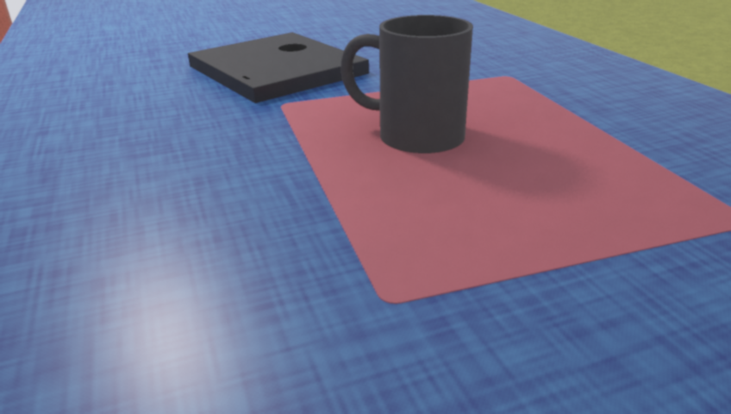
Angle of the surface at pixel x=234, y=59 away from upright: 90 degrees
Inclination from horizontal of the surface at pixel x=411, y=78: 90 degrees
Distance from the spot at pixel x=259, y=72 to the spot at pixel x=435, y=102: 8.9 inches
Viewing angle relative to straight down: 59 degrees
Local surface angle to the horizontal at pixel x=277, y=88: 90 degrees
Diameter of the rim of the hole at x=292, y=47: 1.3 inches
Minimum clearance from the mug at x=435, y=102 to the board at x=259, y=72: 3.9 inches
